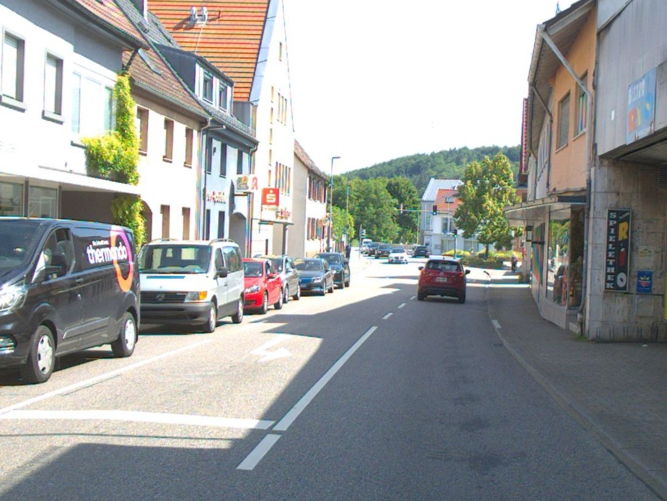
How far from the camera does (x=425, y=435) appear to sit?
908 cm

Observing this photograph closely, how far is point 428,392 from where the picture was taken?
39.9ft

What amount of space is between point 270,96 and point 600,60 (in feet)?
93.6

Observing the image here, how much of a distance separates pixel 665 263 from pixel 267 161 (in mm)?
31325

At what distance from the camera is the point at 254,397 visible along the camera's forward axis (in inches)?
430

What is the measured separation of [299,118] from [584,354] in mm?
39239

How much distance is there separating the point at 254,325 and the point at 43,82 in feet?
23.2

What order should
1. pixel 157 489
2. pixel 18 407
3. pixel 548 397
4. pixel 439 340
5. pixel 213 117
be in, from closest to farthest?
pixel 157 489 → pixel 18 407 → pixel 548 397 → pixel 439 340 → pixel 213 117

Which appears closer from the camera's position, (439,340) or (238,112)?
(439,340)

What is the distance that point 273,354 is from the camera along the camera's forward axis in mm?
16095

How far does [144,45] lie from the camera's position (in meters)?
27.7

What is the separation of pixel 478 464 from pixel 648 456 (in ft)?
4.75

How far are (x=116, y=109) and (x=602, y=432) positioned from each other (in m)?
20.3

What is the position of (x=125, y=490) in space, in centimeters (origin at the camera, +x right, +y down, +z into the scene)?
(-136, 150, 658)

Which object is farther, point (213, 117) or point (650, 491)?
point (213, 117)

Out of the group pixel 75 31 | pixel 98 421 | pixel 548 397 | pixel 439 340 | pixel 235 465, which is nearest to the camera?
pixel 235 465

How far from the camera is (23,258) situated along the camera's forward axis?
43.8ft

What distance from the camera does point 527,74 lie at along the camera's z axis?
88.1ft

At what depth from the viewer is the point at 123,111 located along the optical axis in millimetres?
27961

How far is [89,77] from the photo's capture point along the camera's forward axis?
26.0 meters

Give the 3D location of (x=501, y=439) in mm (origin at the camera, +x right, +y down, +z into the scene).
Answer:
(1546, 1648, 9030)

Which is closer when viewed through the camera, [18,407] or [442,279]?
[18,407]

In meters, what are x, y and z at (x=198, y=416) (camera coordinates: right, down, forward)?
(-1.31, 1.53, 9.71)
